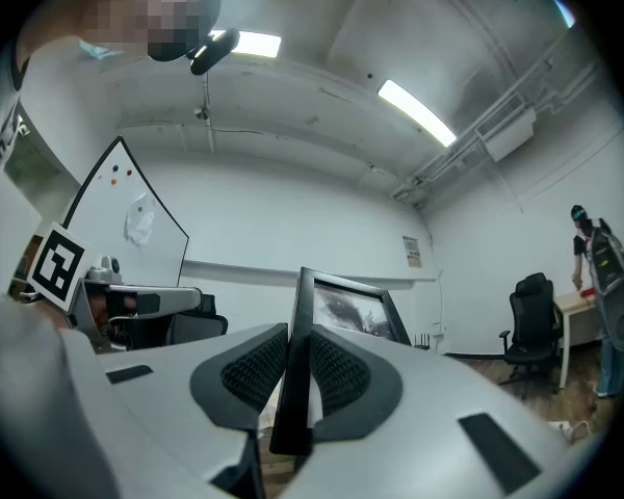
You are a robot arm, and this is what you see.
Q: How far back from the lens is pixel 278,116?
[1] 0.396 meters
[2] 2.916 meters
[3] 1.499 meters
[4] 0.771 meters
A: [3]
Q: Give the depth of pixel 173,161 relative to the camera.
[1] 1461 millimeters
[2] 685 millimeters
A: [1]
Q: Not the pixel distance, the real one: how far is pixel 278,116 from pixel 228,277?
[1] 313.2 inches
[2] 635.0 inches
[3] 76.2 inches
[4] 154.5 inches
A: [3]
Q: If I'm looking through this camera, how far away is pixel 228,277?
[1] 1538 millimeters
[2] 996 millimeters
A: [1]
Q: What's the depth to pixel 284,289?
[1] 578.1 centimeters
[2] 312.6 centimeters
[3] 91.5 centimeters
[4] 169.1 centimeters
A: [4]
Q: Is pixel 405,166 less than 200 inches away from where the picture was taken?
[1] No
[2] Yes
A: [2]
